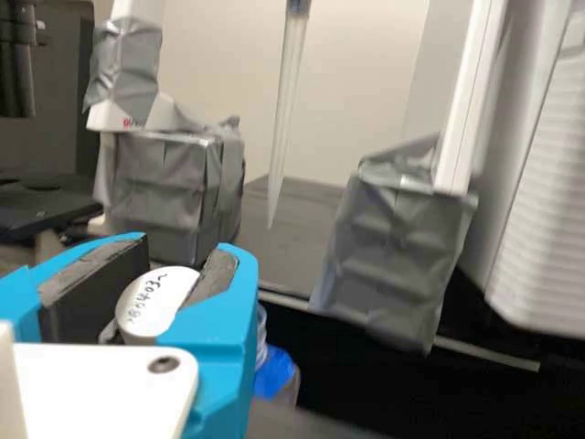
Prompt: Find a bottle. Give the pixel, then the depth in cm. If something is missing from the image, reply 'none'.
Response: 269,370, 26.9cm

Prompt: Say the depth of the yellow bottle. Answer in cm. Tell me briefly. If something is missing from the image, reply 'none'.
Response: none

Prompt: What's the depth of the surface at 393,364 in this frame? Answer in cm. Tell me briefly.
Response: I'd say 33.8cm.

Prompt: I want to know how far the surface at 547,393 is from the camera. Answer in cm. Tell me briefly.
Response: It's 30.8cm away.

